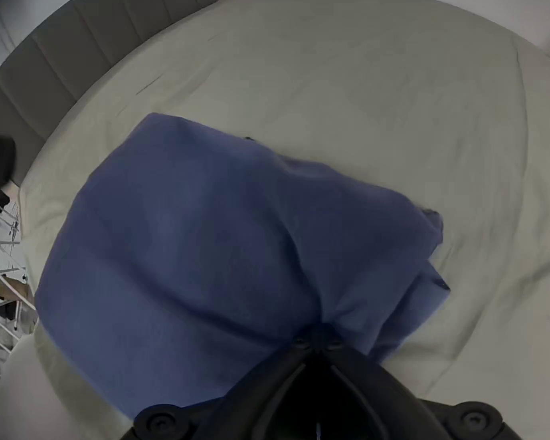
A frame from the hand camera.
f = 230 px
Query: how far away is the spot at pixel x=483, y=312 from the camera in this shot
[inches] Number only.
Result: 3.0
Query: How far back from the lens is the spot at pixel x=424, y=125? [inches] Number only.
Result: 5.1
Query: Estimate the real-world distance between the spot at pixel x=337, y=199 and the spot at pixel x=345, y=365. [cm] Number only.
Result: 7.4
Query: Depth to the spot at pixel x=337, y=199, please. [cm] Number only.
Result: 10.7
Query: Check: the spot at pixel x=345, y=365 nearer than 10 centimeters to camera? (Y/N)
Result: Y
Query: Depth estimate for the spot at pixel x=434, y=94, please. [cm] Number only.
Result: 14.2
